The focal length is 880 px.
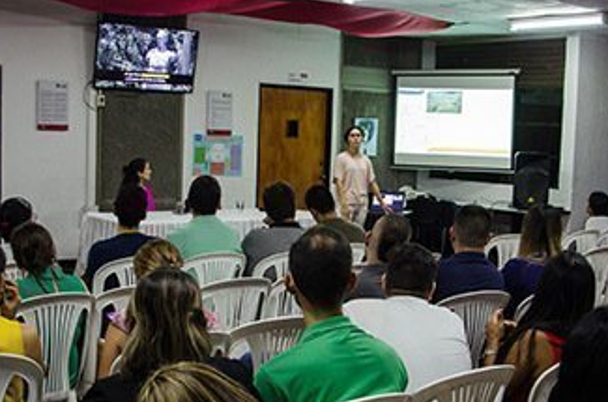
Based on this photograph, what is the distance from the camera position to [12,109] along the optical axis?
9172 mm

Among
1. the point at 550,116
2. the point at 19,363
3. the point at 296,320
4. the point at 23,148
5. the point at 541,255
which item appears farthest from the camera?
the point at 550,116

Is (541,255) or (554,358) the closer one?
(554,358)

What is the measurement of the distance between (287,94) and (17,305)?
8023mm

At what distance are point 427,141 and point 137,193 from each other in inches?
300

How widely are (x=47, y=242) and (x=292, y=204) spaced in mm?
1964

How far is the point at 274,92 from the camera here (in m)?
11.1

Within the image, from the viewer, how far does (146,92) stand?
9930mm

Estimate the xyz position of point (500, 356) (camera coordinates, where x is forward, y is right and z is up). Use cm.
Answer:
(298, 67, -53)

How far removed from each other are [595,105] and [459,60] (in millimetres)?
2006

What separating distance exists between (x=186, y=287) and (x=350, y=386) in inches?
20.3

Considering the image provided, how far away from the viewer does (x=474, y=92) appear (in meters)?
11.5

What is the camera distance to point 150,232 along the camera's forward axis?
7529 mm

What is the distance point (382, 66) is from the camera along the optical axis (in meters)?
12.2

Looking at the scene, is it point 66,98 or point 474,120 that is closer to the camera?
point 66,98

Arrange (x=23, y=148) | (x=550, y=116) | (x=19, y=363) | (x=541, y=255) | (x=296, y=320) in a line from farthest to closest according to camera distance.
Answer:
(x=550, y=116) → (x=23, y=148) → (x=541, y=255) → (x=296, y=320) → (x=19, y=363)

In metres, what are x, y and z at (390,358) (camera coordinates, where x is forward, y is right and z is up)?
(2.45, 0.24, -0.44)

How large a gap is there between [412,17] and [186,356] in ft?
26.6

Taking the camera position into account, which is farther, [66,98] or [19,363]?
[66,98]

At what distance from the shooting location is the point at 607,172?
11.9 m

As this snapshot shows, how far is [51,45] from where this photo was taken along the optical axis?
935 centimetres

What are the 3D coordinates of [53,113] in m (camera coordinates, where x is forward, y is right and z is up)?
(9.40, -2.68, 0.94)

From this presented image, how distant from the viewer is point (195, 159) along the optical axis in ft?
34.3
